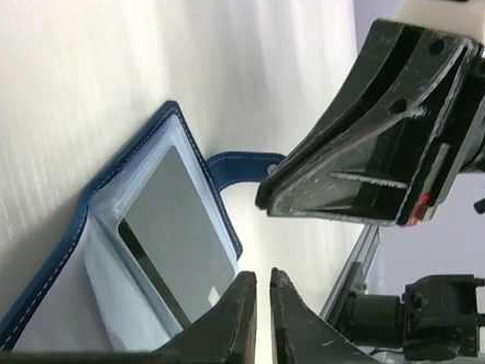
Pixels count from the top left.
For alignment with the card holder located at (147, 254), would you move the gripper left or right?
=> left
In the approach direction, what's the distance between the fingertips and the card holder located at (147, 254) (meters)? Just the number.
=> 0.022
